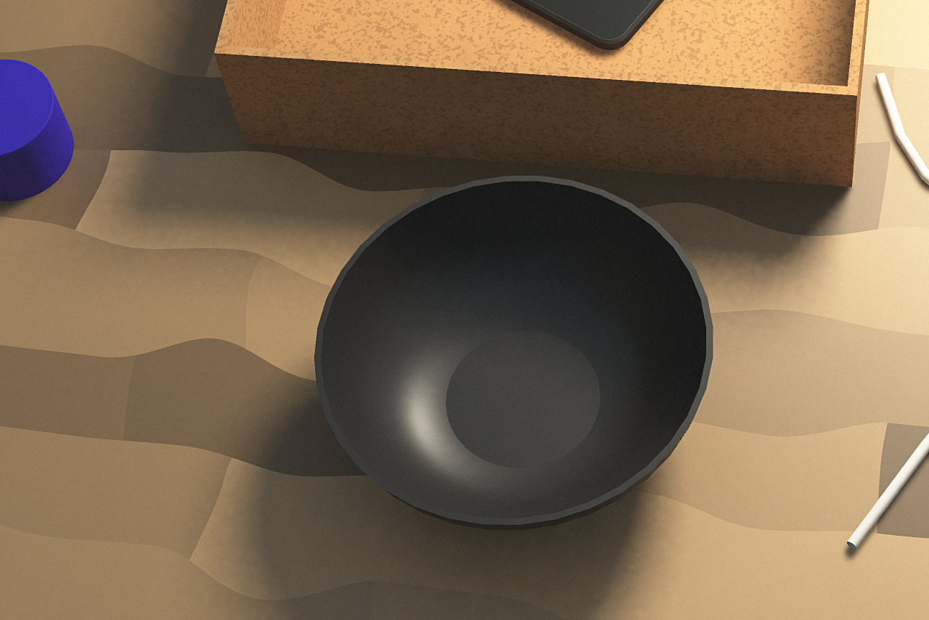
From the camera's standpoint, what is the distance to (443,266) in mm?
1093

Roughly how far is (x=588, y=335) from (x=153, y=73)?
277 mm

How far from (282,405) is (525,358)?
0.377 ft

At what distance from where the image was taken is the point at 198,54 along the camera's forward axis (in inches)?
47.31

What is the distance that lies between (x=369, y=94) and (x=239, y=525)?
8.44 inches

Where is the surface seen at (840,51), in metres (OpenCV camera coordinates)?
(0.185, -0.127, 1.155)

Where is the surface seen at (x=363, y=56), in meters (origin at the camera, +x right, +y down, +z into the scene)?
(-0.047, -0.118, 1.095)

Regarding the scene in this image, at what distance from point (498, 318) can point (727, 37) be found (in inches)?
7.62

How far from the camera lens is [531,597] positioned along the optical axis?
1.030 meters

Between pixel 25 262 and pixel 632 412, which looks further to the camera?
pixel 25 262

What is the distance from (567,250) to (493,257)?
0.035 metres

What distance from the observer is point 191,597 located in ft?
3.439

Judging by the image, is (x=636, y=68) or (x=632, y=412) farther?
(x=636, y=68)

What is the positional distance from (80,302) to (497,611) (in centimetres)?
26.4

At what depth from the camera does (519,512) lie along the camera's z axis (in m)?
1.030

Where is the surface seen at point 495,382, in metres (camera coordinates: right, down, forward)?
(0.014, 0.034, 1.081)

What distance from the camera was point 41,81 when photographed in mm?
1153

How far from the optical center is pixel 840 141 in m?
1.087

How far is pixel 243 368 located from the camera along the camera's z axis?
110.5cm

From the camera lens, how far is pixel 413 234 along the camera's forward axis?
3.544 feet
